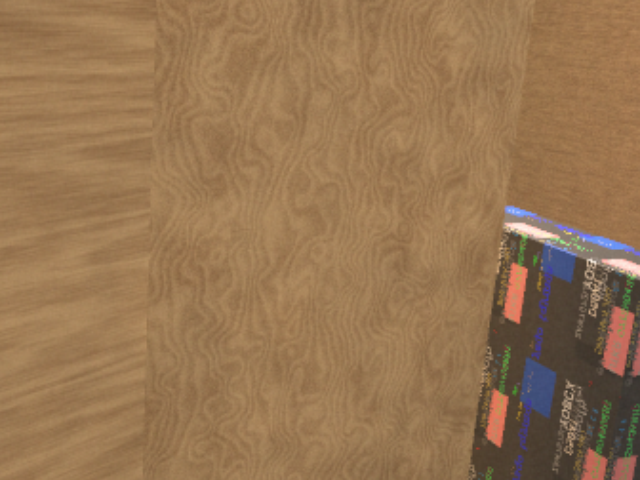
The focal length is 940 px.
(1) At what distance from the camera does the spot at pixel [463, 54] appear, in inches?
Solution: Approximately 20.3 inches.
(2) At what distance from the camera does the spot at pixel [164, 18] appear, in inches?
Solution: Approximately 14.8 inches.
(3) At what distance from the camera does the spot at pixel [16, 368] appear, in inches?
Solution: Approximately 13.5 inches.
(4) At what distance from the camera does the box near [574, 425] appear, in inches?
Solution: Approximately 25.4 inches.
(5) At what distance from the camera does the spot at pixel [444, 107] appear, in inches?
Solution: Approximately 20.3 inches.
